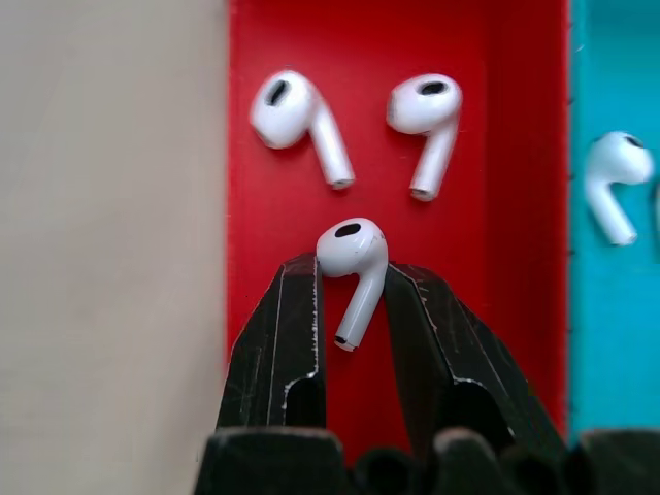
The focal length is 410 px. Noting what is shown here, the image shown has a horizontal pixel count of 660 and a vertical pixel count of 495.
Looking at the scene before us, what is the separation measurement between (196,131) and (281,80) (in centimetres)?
2.9

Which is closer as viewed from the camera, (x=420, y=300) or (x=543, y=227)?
(x=420, y=300)

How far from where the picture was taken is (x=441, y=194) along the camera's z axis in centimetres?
12.5

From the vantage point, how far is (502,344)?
6.7 cm

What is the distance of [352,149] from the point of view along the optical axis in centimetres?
12.3

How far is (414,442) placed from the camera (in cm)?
7.3

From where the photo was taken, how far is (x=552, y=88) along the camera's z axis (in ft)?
0.331

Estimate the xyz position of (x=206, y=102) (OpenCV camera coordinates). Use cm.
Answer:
(-3.5, -4.3, 12.0)

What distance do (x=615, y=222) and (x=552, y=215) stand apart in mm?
42

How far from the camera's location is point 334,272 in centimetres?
9.9

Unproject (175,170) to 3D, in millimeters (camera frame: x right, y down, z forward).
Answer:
(-44, -22, 119)

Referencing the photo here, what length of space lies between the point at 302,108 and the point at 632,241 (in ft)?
0.372

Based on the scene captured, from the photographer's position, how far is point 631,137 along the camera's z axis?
122mm

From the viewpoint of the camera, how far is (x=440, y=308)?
0.237 ft

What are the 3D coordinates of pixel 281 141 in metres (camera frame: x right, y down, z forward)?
(-0.012, -0.030, 0.115)

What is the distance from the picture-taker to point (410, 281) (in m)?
0.080

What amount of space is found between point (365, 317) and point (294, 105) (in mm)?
60

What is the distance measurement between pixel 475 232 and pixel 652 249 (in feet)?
0.202

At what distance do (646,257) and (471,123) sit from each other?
0.073m

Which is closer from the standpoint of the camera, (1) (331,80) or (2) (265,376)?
(2) (265,376)
